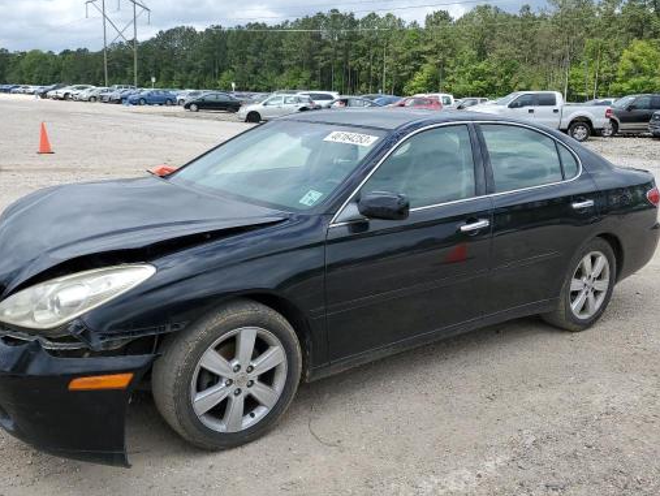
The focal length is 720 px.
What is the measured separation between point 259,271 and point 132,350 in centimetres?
68

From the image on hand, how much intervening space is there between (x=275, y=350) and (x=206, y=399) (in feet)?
1.31

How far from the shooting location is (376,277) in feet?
12.3

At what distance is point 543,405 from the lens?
3.96m

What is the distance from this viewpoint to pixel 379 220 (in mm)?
3743

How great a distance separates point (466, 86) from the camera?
239 ft

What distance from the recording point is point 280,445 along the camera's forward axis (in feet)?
11.2

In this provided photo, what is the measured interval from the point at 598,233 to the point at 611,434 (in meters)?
1.74

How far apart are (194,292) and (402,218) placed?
1.17 metres

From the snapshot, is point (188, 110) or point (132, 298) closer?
point (132, 298)

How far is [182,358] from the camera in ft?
10.0

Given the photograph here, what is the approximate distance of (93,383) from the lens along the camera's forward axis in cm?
285

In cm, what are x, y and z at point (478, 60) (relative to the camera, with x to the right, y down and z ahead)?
(1611, -2037, 7891)

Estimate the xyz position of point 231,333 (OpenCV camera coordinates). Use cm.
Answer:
(-45, 39, 320)

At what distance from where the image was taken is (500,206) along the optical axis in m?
4.35

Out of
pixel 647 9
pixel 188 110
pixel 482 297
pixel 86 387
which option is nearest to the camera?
pixel 86 387

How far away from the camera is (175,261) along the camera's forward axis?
3.11m

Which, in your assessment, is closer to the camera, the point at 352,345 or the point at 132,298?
the point at 132,298

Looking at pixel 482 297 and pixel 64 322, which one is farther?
pixel 482 297

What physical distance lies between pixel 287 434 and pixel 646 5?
292ft

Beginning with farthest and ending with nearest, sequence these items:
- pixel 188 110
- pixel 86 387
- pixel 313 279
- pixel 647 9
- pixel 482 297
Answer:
pixel 647 9
pixel 188 110
pixel 482 297
pixel 313 279
pixel 86 387

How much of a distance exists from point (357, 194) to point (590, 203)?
2.00 meters

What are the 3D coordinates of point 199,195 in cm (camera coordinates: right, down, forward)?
(-73, -29, 399)
